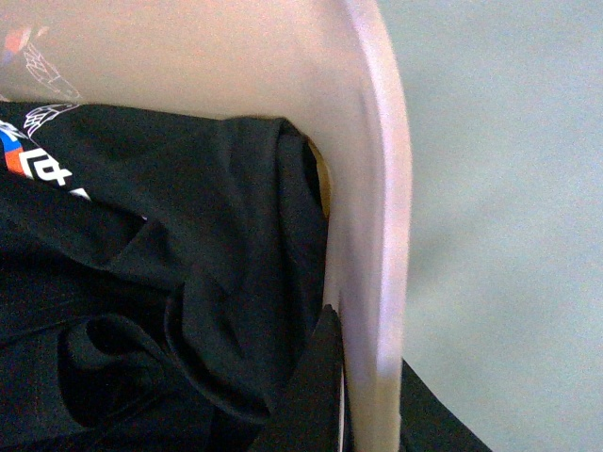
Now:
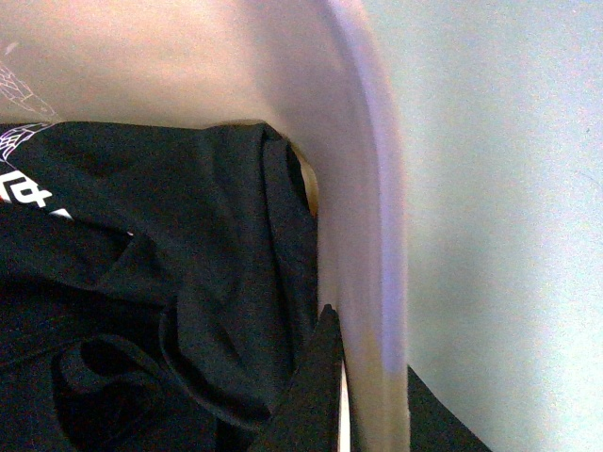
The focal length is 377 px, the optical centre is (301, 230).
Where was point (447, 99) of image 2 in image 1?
[428, 181]
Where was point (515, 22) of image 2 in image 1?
[494, 115]
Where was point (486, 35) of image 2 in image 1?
[467, 125]
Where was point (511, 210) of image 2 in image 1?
[480, 288]
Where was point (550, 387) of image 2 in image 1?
out of view
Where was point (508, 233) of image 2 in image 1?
[477, 309]
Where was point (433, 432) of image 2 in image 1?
on the gripper
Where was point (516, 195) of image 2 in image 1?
[486, 274]
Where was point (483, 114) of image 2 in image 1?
[461, 197]
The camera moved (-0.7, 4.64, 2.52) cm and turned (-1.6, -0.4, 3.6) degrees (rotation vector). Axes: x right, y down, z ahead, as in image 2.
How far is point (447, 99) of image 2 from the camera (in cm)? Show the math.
Same point in image 1: (428, 181)
Lens distortion: small
Corrected for the turn = (428, 181) rotated by (1.6, 0.4, -3.6) degrees = (428, 162)
Parallax in y = 162 - 99 = 63 px
Pixels from centre = 162 - 230 = -68 px
Depth = (focal length * move down - pixels from centre * move ahead) / parallax = (377 * 4.64 - (-68) * 2.52) / 63 = (1749.28 - (-171.36)) / 63 = 1920.64 / 63 = 30.5 cm
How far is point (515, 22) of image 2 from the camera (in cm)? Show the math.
Same point in image 1: (494, 115)
Lens distortion: small
Corrected for the turn = (494, 115) rotated by (1.6, 0.4, -3.6) degrees = (491, 91)
Parallax in y = 91 - 22 = 69 px
Pixels from centre = 91 - 230 = -139 px
Depth = (focal length * move down - pixels from centre * move ahead) / parallax = (377 * 4.64 - (-139) * 2.52) / 69 = (1749.28 - (-350.28)) / 69 = 2099.56 / 69 = 30.4 cm
